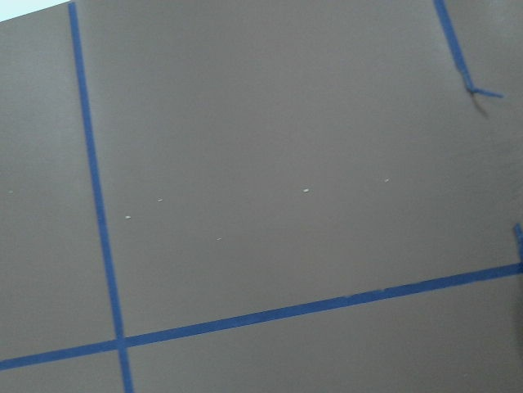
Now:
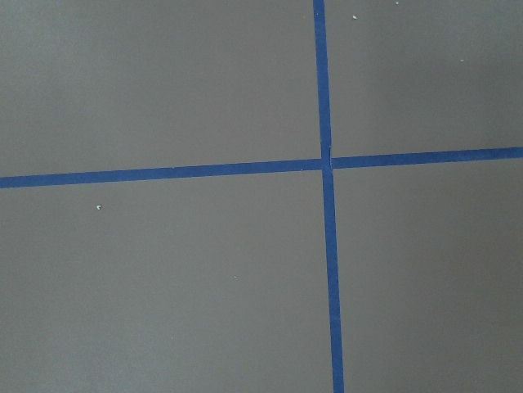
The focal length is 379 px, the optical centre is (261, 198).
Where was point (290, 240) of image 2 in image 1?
out of view
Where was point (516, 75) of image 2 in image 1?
[271, 244]
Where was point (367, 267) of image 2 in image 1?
out of view
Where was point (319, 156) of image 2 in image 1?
[114, 337]
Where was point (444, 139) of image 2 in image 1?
[217, 309]
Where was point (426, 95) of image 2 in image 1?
[196, 271]
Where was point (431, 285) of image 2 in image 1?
out of view
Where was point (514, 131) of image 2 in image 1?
[277, 293]
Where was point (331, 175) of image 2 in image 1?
[126, 352]
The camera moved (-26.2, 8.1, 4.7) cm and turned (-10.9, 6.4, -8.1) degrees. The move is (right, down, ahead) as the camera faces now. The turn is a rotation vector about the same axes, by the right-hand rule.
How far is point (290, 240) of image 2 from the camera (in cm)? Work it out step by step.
In image 1: out of view, so can't triangulate
Depth by eye ≈ 34.8 cm
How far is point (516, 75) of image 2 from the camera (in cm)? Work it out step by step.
In image 1: (271, 244)
Lens distortion: small
Without the rotation = (271, 244) rotated by (10.9, -6.4, 8.1) degrees = (227, 170)
Disparity in x = 227 − 516 = -289 px
Pixels from centre = 227 − 261 = -34 px
Depth = (focal length × move right − pixels from centre × move ahead) / disparity = (379 × (-26.2) − (-34) × 4.7) / (-289) = (-9929.8 − (-159.8)) / (-289) = -9770 / (-289) = 33.8 cm
